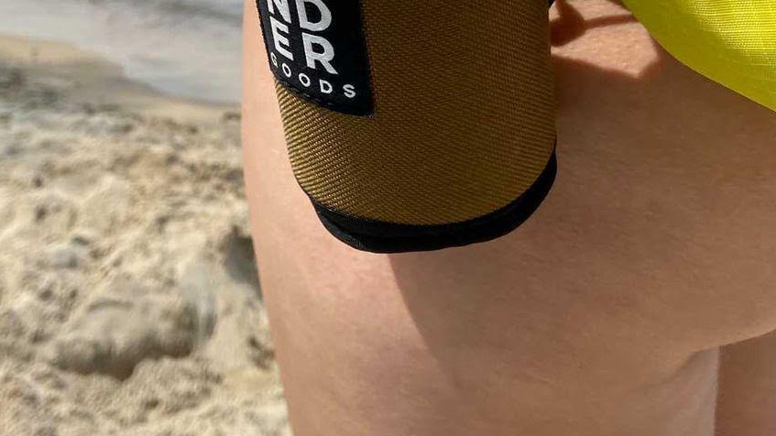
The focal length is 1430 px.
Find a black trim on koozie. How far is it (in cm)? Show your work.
Position in the image: (437, 232)
Endpoints: (336, 237), (540, 205)
Span in pixels = √((540 - 336)² + (237 - 205)²) = 206 px
Actual span ≈ 5.2 cm
Distance = focal length × actual span / span in pixels = 1430 × 5.2 / 206 = 36.1 cm
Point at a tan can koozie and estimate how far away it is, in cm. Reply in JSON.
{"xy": [409, 38], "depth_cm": 34.2}
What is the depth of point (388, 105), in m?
0.350
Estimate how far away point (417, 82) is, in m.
0.347
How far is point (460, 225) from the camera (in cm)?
36.0
